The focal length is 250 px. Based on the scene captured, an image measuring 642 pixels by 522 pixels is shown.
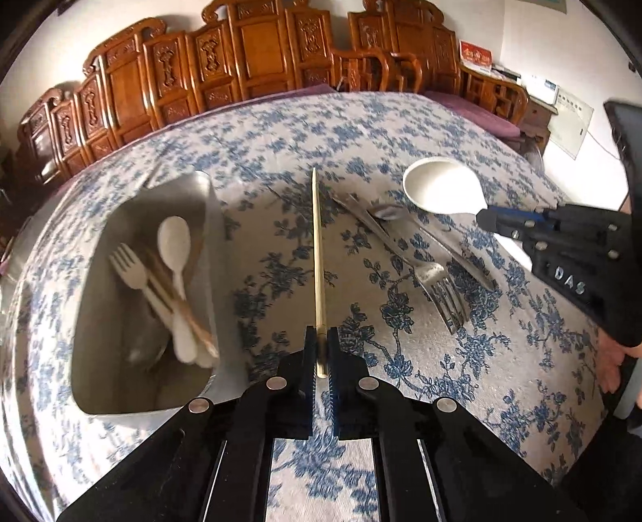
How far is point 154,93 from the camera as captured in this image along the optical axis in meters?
0.806

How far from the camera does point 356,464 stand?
0.356 feet

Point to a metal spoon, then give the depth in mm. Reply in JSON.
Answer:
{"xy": [389, 212], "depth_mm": 239}

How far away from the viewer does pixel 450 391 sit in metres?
0.132

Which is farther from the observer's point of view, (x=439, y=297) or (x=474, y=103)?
(x=474, y=103)

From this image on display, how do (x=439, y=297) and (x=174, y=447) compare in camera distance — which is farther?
(x=439, y=297)

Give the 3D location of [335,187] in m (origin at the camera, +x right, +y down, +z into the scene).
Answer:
(0.016, -0.081, 0.269)

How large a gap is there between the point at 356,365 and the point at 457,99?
1480mm

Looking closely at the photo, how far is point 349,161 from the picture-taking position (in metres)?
0.308

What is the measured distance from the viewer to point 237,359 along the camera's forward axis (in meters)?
0.132

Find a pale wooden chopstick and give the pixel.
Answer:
(317,255)

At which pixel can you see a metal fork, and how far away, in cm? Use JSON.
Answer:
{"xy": [438, 290], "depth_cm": 16.5}

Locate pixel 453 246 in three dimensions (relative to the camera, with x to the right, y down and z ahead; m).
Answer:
(0.124, -0.015, 0.211)

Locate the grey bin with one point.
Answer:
(98,321)

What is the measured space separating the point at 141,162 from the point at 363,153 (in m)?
0.439

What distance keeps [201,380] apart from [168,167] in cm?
36.5

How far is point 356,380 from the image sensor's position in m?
0.078

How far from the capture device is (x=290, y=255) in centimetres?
21.0

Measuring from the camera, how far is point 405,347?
0.510 feet

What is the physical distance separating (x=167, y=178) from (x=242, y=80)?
95.9cm

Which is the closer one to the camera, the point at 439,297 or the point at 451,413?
the point at 451,413
